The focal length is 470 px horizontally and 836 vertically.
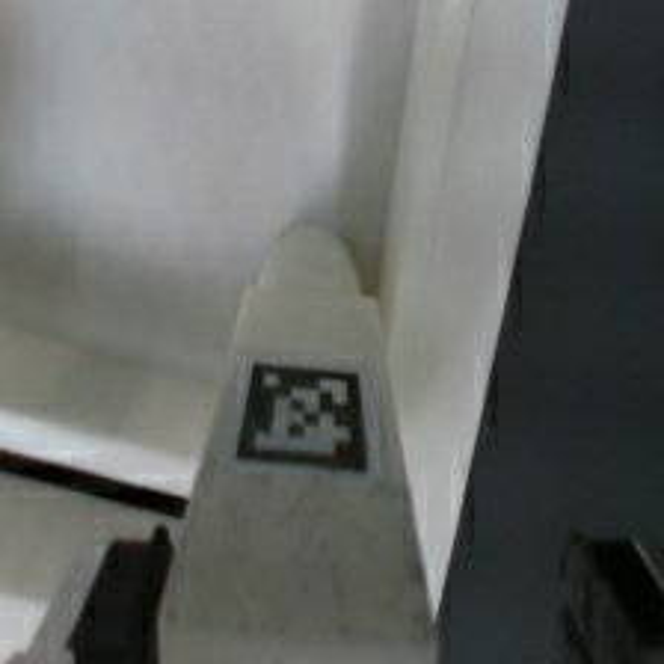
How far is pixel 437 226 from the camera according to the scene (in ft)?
0.365

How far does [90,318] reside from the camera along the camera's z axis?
5.46 inches

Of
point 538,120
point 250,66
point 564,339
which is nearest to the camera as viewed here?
point 538,120

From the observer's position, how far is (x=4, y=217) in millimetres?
132

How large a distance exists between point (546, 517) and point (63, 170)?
16.7 cm

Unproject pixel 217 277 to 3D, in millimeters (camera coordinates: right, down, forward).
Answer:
(-35, -8, 138)

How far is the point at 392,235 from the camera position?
127mm

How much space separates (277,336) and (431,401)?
0.046 metres

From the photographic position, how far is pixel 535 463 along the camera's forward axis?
6.38 inches

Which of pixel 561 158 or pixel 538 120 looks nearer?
pixel 538 120

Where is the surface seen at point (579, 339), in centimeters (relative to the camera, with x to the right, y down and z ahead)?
(7.9, 0.2, 15.2)

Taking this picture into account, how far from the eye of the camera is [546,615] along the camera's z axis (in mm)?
177

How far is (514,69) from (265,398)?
0.225ft

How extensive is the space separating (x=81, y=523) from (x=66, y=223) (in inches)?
2.11

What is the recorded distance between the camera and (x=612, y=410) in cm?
15.9

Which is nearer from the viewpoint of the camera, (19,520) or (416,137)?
(416,137)

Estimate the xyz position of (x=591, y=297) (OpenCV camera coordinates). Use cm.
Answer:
(8.1, -0.5, 14.9)

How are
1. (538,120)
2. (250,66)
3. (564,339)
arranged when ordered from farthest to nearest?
(564,339) > (250,66) > (538,120)

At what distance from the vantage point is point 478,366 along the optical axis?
12.0cm

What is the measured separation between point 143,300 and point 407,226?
0.259 ft

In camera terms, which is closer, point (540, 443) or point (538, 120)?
point (538, 120)

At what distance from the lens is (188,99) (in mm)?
128

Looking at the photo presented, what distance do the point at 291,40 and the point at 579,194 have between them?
89mm
